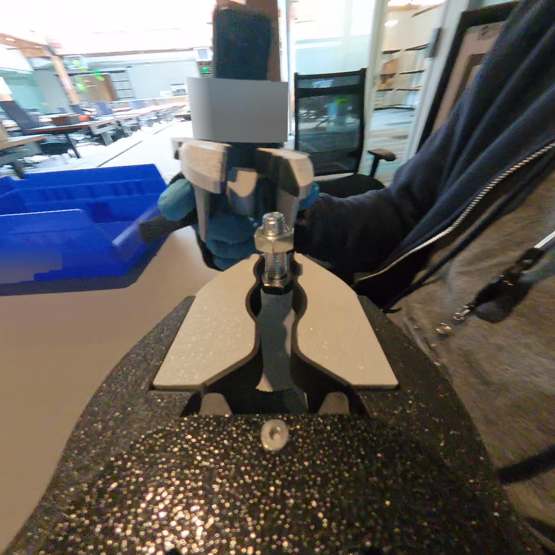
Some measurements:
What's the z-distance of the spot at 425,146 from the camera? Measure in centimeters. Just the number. 31.0
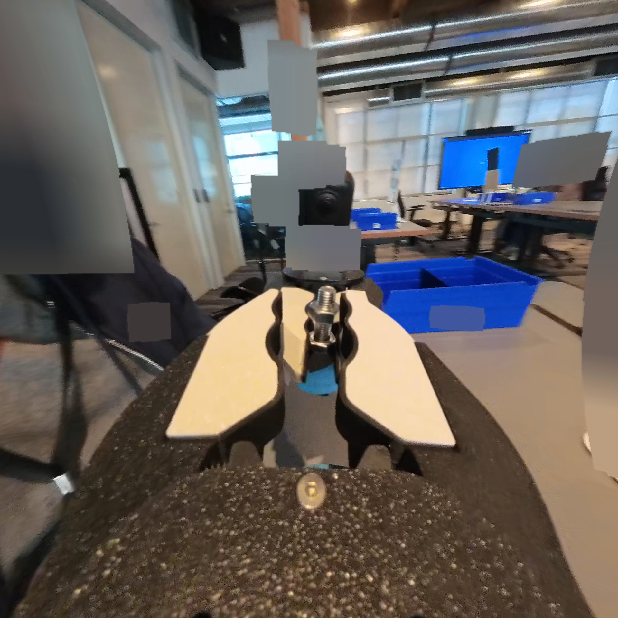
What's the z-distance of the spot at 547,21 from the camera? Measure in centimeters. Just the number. 328.8
